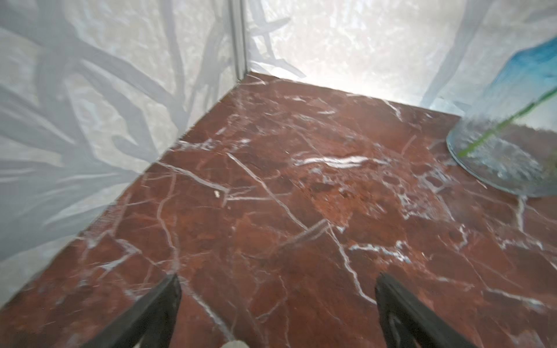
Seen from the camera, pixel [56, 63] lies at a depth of 18.4 cm.
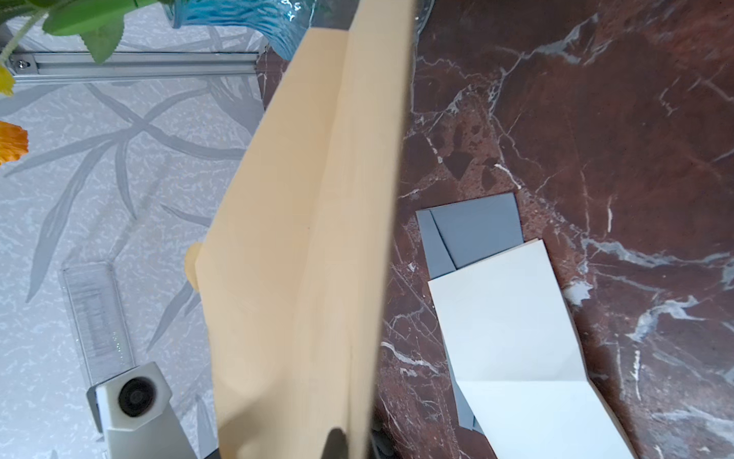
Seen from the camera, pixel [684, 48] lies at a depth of 18.2 cm.
